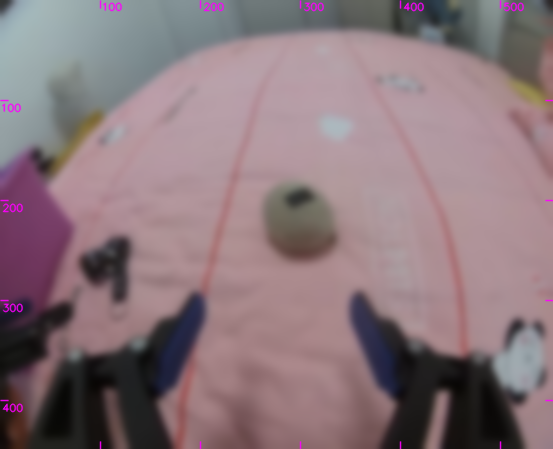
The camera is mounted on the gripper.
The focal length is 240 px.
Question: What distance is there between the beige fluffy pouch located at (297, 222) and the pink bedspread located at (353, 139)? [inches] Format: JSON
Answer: {"value_in": 7.6}

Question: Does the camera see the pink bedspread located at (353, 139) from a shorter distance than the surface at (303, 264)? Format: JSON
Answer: {"value": false}

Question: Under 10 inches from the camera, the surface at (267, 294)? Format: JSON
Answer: {"value": true}

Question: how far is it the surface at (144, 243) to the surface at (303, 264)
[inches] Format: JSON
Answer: {"value_in": 7.8}

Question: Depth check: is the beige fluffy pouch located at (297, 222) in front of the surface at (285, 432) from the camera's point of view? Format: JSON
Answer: {"value": false}

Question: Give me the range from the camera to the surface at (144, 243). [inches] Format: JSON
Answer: {"value_in": 10.6}

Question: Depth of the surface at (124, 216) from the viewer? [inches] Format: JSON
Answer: {"value_in": 12.0}

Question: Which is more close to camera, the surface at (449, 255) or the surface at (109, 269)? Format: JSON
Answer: {"value": "surface at (449, 255)"}

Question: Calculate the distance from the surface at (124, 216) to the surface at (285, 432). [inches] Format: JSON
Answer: {"value_in": 13.4}

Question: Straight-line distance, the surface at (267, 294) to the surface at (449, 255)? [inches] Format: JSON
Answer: {"value_in": 7.3}

